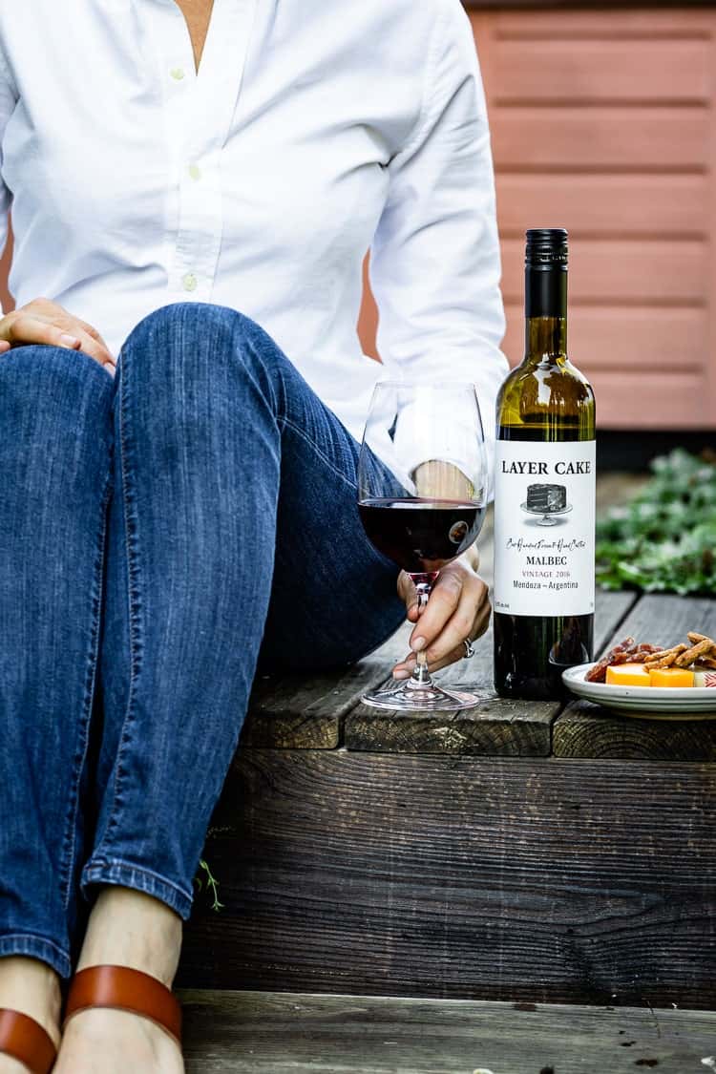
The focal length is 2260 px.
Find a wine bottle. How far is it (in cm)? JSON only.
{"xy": [545, 492], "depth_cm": 153.6}
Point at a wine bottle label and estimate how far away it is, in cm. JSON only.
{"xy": [544, 529], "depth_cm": 153.9}
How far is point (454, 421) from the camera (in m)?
1.53
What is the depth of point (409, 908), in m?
1.58
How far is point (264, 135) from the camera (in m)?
1.74
